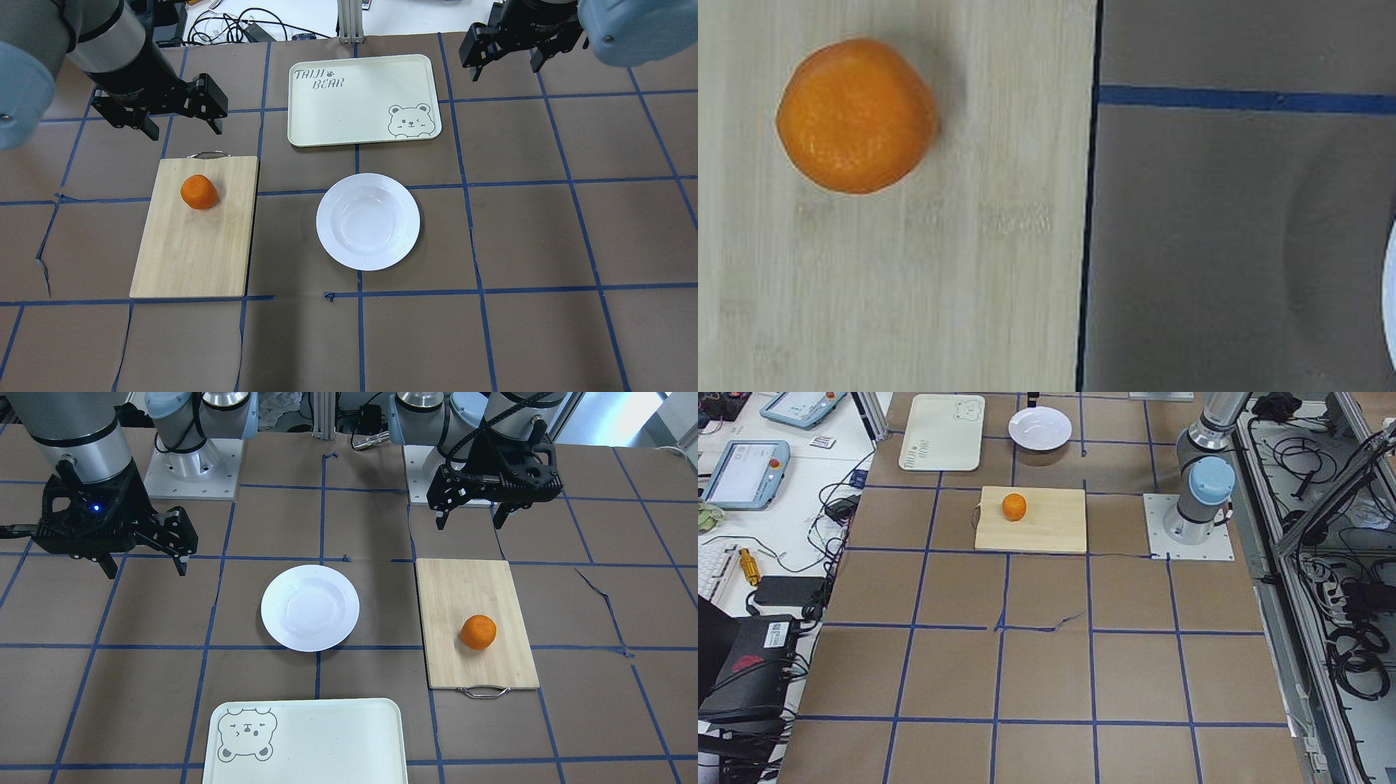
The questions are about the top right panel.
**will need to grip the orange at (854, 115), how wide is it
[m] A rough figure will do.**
0.07 metres

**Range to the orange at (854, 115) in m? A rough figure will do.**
0.41 metres

